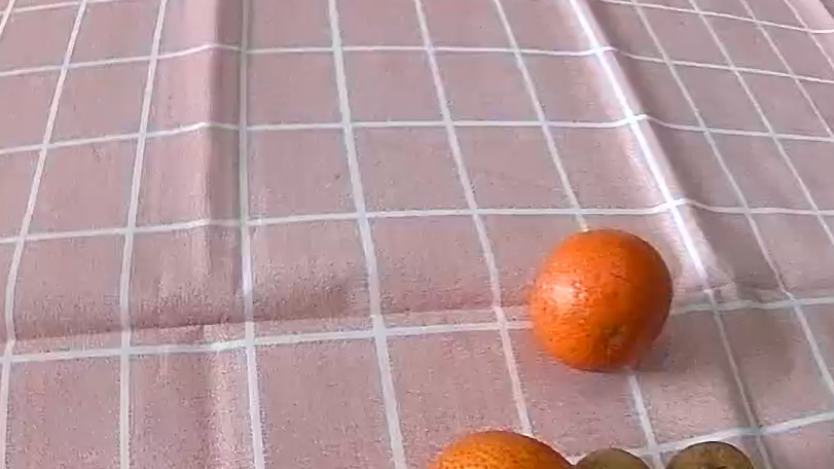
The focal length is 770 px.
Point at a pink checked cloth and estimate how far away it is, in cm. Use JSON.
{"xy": [117, 209], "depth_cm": 22.7}
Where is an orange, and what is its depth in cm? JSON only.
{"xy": [604, 288], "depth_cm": 21.2}
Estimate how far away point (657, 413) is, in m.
0.237
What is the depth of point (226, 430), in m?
0.201
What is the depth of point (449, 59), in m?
0.305
